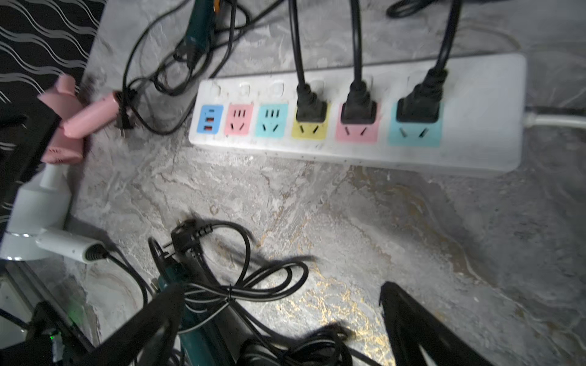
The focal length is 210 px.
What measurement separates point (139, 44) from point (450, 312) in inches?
22.25

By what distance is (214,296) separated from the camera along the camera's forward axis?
0.198 meters

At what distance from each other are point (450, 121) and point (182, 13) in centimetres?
41.7

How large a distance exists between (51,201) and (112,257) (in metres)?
0.173

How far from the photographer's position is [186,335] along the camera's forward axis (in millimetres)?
72

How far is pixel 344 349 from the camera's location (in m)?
0.168

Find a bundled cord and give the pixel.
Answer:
(228, 285)

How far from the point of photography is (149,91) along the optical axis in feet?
1.145

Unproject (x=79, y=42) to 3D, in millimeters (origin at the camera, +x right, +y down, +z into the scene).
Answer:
(-477, -298, 476)

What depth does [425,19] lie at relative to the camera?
196mm

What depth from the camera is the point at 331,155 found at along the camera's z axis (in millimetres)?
181

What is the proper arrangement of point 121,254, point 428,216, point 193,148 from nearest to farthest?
1. point 428,216
2. point 193,148
3. point 121,254

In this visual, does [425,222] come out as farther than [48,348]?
No

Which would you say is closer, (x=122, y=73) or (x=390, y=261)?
(x=390, y=261)

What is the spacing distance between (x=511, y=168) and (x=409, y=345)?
0.444 feet

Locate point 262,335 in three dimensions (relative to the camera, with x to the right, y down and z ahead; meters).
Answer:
(-0.022, 0.147, 0.206)

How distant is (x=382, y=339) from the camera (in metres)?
0.170

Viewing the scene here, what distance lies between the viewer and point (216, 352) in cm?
18.3
